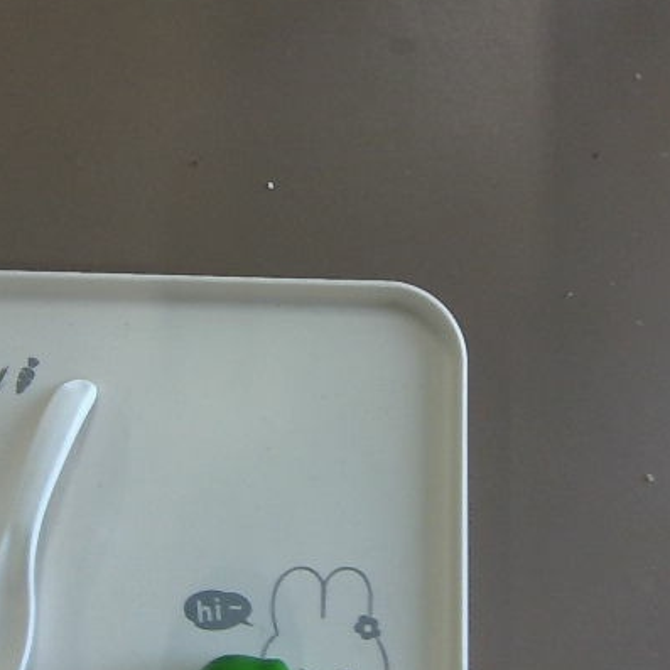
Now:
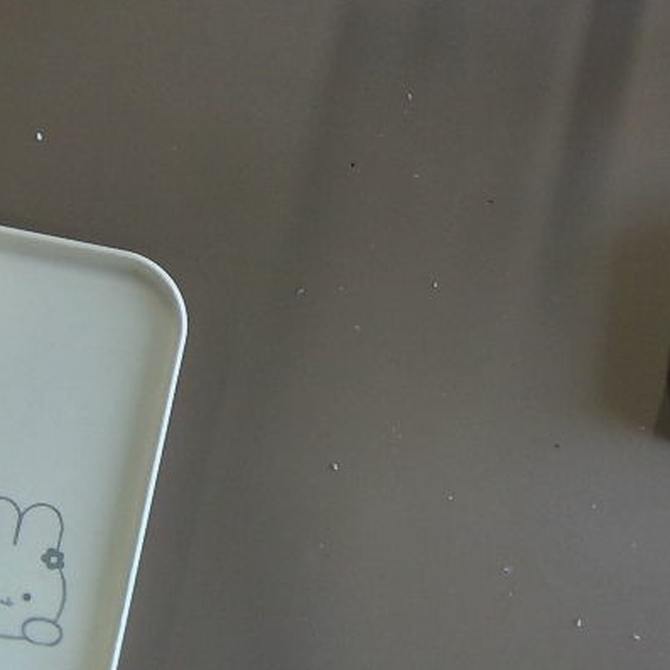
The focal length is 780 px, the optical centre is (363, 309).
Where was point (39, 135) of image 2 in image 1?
[270, 184]
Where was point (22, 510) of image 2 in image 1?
[324, 578]
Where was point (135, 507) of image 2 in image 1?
[445, 555]
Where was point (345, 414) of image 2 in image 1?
[647, 417]
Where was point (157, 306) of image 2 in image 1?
[425, 335]
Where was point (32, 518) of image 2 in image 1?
[337, 586]
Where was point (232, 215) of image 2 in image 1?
[482, 228]
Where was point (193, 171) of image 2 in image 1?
[433, 191]
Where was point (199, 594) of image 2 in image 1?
[532, 644]
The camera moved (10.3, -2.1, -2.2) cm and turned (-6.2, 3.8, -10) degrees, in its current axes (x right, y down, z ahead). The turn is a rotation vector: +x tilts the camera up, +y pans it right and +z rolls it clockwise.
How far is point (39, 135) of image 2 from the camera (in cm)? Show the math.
Match in image 1: (270, 184)
Lens distortion: small
Corrected for the turn = (270, 184) rotated by (6.2, -3.8, 10) degrees = (246, 75)
Parallax in x = 246 - 39 = 207 px
Pixels from centre = 246 - 363 = -117 px
Depth = (focal length * move right - pixels from centre * move ahead) / parallax = (780 * 10.3 - (-117) * (-2.2)) / 207 = (8034 - 257.4) / 207 = 7776.6 / 207 = 37.6 cm
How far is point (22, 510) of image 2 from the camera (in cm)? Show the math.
Match in image 1: (324, 578)
Lens distortion: small
Corrected for the turn = (324, 578) rotated by (6.2, -3.8, 10) degrees = (236, 474)
Parallax in x = 236 - 22 = 214 px
Pixels from centre = 236 - 363 = -127 px
Depth = (focal length * move right - pixels from centre * move ahead) / parallax = (780 * 10.3 - (-127) * (-2.2)) / 214 = (8034 - 279.4) / 214 = 7754.6 / 214 = 36.2 cm
